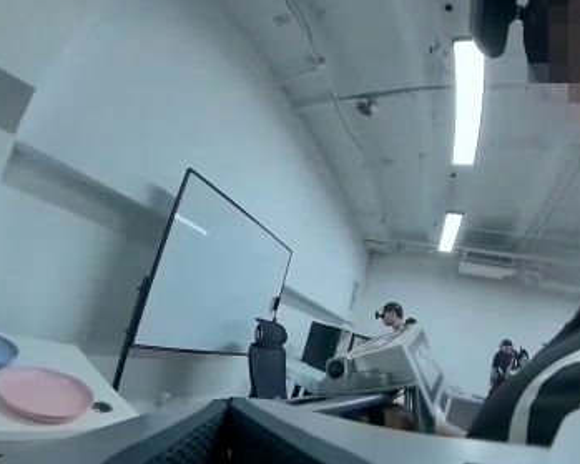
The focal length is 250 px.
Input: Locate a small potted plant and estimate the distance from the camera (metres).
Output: Not in frame
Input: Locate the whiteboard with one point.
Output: (210, 270)
